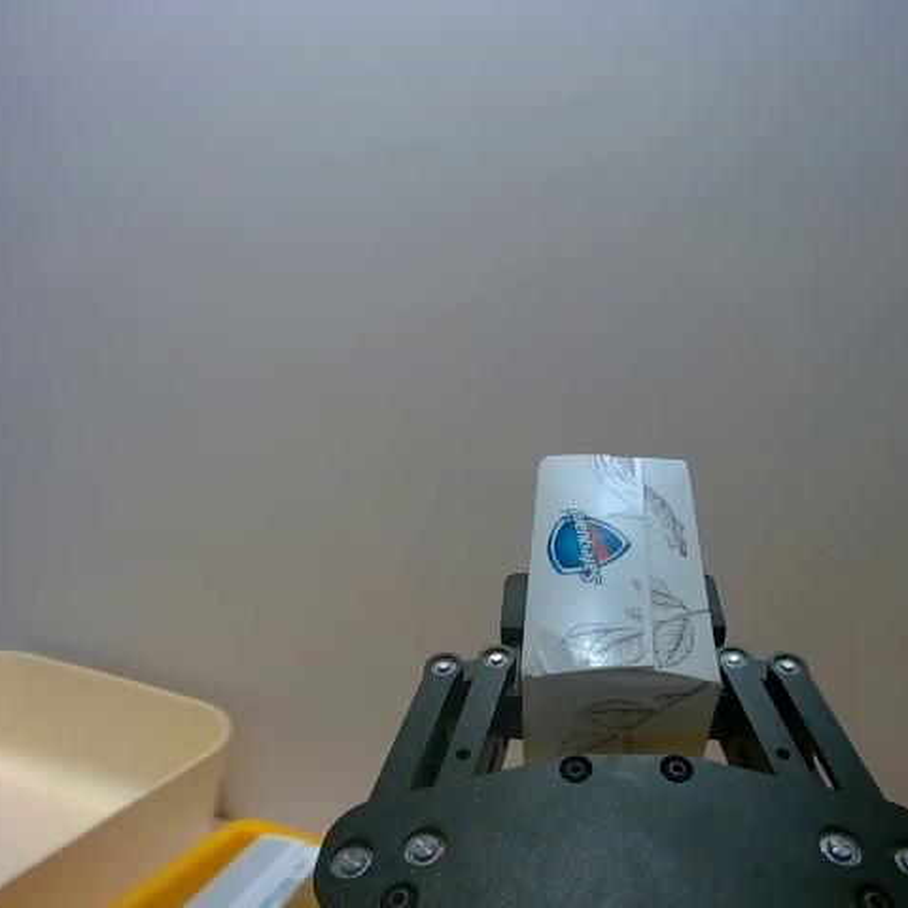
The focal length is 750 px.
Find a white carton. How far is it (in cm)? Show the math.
Position in the image: (619, 672)
Edge pixels: (526, 608), (706, 603)
Span in the image = √((706 - 526)² + (608 - 603)²) = 180 px
Actual span ≈ 3.5 cm
Distance from the camera = focal length · actual span / span in the image = 750 · 3.5 / 180 = 14.6 cm
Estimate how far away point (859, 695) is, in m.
0.382
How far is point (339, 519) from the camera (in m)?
0.461
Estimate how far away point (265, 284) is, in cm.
46.7
